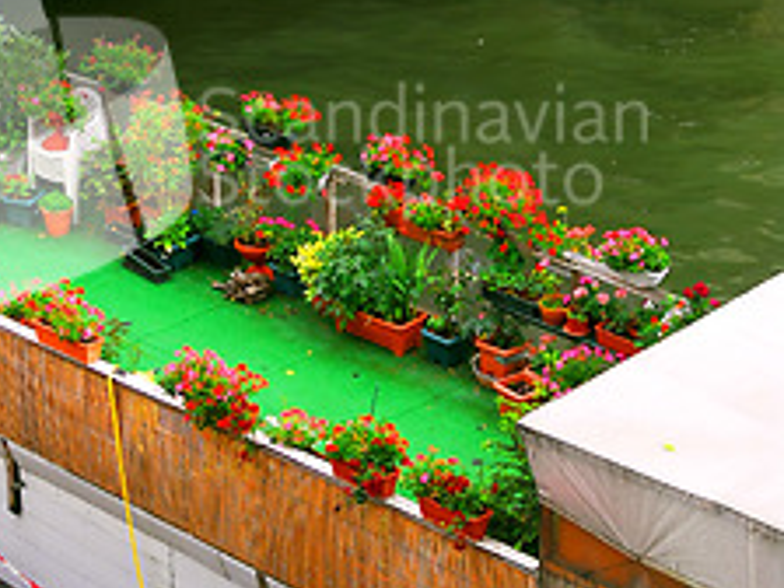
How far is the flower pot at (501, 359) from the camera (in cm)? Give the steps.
Opposite edges: (476, 359), (527, 359)
Actual span ≈ 33.7 cm
Span in the image = 527 - 476 = 51 px
Focal length ≈ 2260 px
Depth = focal length · actual span / span in the image = 2260 · 33.7 / 51 = 1493.4 cm
